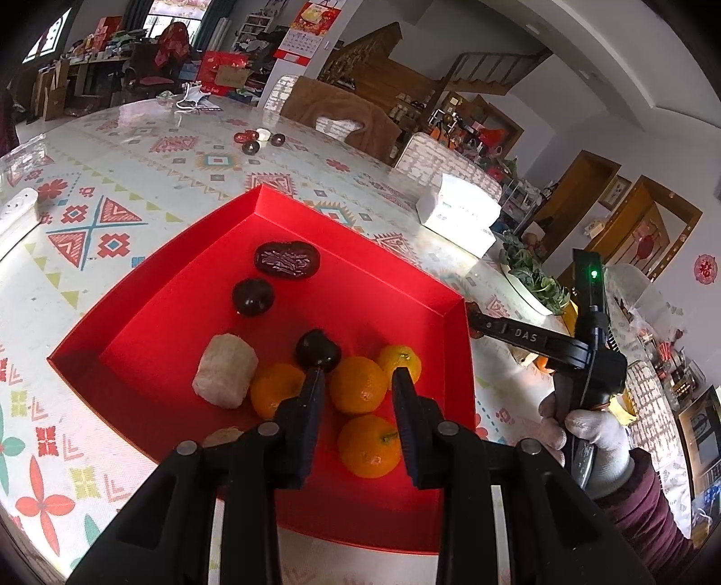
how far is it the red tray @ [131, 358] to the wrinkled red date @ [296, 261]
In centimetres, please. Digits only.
13.6
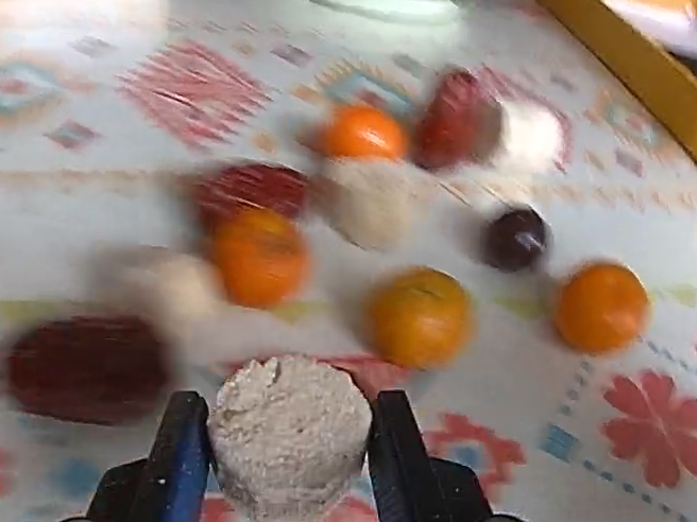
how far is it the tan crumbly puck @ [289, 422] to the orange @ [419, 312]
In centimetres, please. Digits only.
9.6
